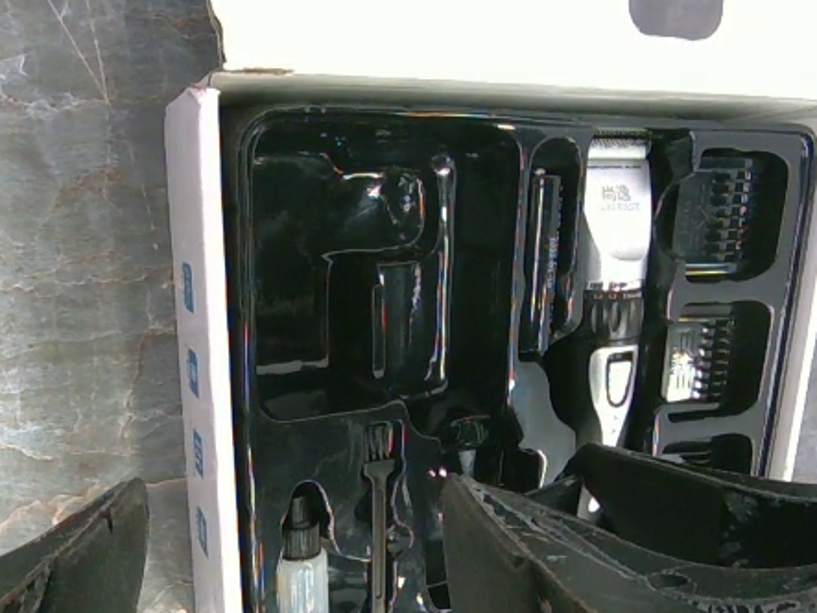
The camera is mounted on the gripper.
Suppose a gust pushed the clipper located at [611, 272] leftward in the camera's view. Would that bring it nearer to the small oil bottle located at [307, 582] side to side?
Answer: yes
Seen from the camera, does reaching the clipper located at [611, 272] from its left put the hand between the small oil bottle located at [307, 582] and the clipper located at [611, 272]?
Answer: yes
